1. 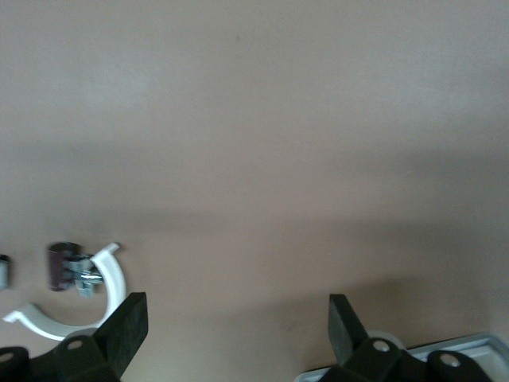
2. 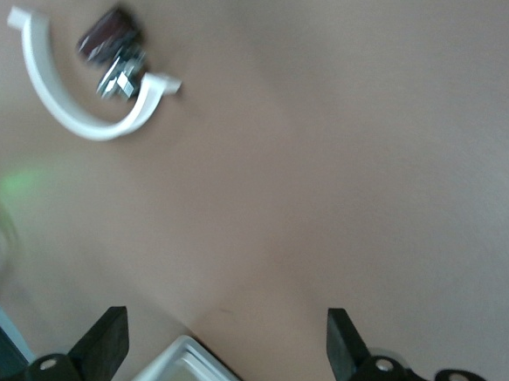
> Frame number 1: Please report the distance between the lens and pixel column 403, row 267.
From the lens, pixel column 403, row 267 is about 41 centimeters away.
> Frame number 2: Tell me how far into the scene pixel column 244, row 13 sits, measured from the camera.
Relative to the camera, pixel column 244, row 13 sits at a depth of 28 centimeters.
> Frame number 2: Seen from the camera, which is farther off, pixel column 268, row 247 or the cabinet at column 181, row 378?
Seen from the camera, of pixel column 268, row 247 and the cabinet at column 181, row 378 the further one is the cabinet at column 181, row 378.
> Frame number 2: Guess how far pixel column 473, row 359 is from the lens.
From where the picture was taken, pixel column 473, row 359 is about 32 centimeters away.
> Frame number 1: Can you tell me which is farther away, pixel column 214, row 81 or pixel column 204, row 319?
Of pixel column 214, row 81 and pixel column 204, row 319, the one farther from the camera is pixel column 204, row 319.
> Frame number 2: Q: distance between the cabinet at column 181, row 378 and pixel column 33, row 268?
The 3D distance between the cabinet at column 181, row 378 and pixel column 33, row 268 comes to 31 centimeters.
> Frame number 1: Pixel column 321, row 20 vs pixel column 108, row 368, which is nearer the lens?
Between pixel column 108, row 368 and pixel column 321, row 20, the nearer to the camera turns out to be pixel column 108, row 368.
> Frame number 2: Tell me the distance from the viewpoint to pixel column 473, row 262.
Along the camera's viewing axis, pixel column 473, row 262 is 29 centimeters out.
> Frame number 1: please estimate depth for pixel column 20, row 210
Pixel column 20, row 210 is at a depth of 41 centimeters.
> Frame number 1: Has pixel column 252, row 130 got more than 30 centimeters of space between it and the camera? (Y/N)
Y
